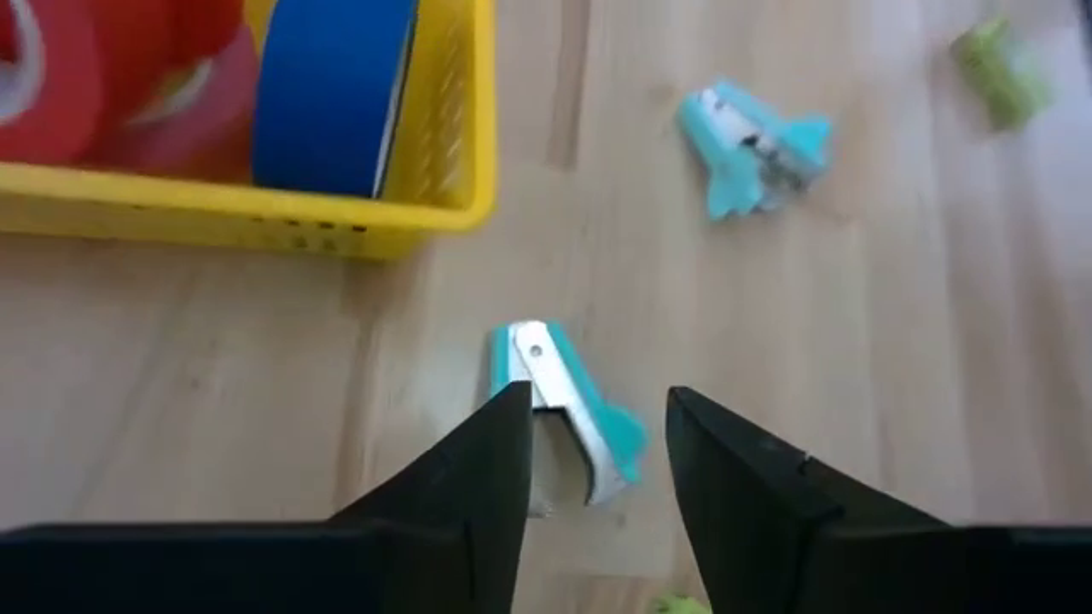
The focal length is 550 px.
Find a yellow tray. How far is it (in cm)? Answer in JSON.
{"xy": [429, 212], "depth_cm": 10.9}
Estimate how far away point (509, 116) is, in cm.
18.9
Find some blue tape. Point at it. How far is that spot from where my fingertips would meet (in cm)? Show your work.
Where the fingertips would meet: at (601, 409), depth ≈ 11.0 cm
Blue tape: at (333, 86), depth ≈ 11.0 cm
Ahead = object depth − fingertip depth = 11.0 − 11.0 = 0.0 cm
Right of the fingertips ≈ -5.4 cm
Down from the fingertips ≈ -6.4 cm
Distance = √(ahead² + right² + down²) = √(0.0² + (-5.4)² + (-6.4)²) = 8.4 cm
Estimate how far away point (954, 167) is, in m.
0.26
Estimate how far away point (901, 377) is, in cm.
21.9
